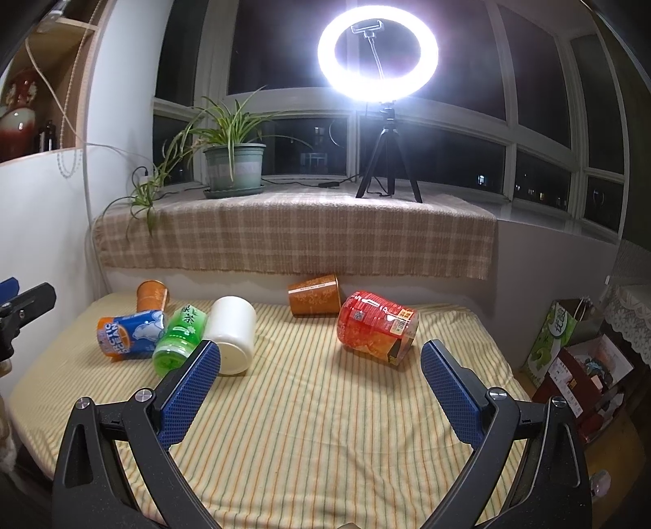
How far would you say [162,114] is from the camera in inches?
26.50

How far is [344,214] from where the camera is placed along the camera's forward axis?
41.2 cm

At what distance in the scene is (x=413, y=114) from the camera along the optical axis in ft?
3.168

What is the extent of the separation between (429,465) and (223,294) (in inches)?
18.17

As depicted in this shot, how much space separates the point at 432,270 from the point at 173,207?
1.707 feet

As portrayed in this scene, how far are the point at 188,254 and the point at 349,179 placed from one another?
2.794ft

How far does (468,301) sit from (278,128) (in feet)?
3.583

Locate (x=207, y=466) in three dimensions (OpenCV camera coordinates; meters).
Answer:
(-0.113, 0.195, 0.173)

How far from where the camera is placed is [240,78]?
925mm

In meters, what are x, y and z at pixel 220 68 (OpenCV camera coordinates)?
(-0.498, -1.006, 0.867)

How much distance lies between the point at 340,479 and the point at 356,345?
182mm

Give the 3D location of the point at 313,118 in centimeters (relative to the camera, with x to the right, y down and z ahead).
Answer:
(-3.6, -71.4, 102.6)

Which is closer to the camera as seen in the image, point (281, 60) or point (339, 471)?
point (339, 471)

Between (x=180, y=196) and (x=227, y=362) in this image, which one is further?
(x=180, y=196)

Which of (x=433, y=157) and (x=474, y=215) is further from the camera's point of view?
(x=433, y=157)

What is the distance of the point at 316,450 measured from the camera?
20.5 centimetres

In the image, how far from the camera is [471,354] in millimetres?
320

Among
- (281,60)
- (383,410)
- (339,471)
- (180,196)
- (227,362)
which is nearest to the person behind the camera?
(339,471)

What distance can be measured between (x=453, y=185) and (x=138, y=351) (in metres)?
1.374

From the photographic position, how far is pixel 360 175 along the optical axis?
109.8cm

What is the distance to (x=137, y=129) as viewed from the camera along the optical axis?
1.777 feet

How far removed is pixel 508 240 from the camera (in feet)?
1.349

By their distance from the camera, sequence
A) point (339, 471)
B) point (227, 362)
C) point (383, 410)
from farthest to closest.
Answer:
point (227, 362), point (383, 410), point (339, 471)
